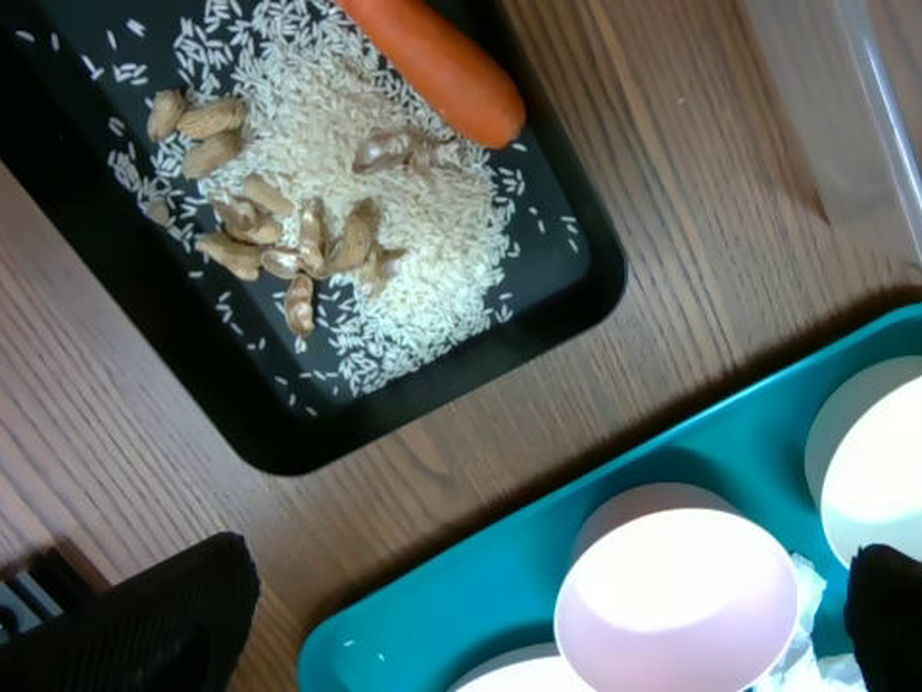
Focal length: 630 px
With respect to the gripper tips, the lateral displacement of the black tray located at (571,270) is 0.9 centimetres to the right.
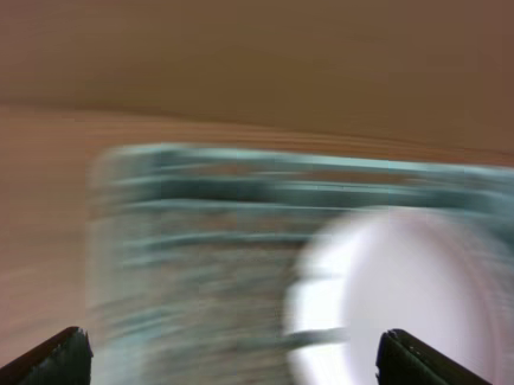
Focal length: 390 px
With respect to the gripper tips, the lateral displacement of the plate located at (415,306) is 19.4 centimetres to the right.
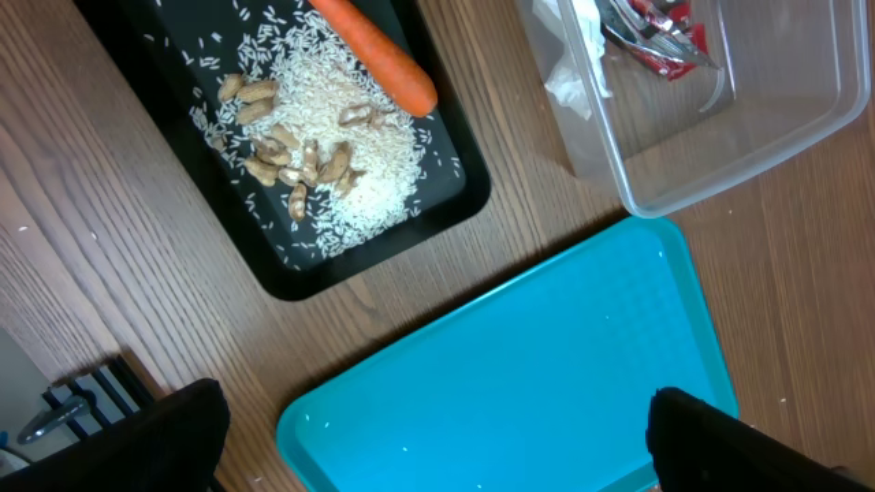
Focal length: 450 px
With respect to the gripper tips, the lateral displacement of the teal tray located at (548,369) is 10.6 centimetres to the right.
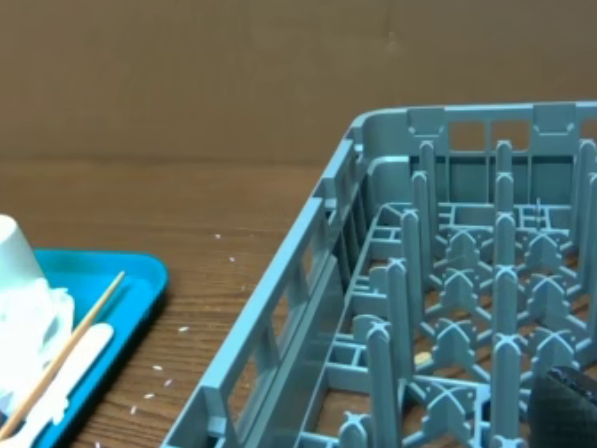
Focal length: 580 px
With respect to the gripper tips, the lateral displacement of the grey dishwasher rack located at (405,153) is 12.0 centimetres to the right.
